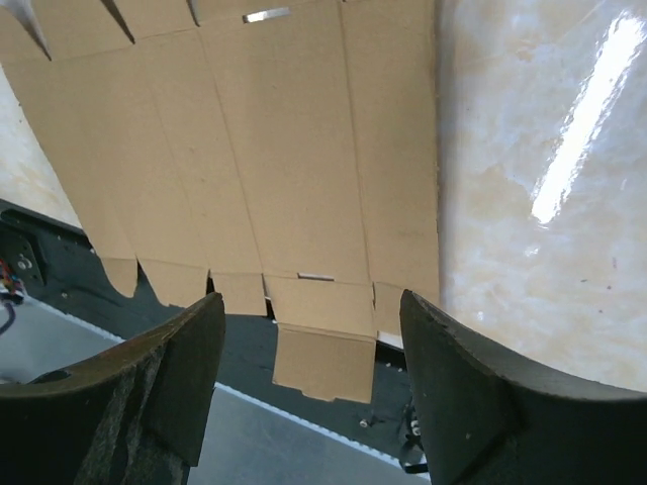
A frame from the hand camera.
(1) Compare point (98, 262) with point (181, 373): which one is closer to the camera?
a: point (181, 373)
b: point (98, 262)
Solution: a
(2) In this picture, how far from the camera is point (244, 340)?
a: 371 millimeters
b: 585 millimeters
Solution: a
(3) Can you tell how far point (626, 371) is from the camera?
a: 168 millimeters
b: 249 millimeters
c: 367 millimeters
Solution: b
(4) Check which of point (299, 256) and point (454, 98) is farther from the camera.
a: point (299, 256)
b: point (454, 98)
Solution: a
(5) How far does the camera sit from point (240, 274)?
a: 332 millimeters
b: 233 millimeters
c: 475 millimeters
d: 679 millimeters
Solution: a
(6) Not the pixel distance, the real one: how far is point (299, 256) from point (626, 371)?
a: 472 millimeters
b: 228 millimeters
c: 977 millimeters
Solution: b
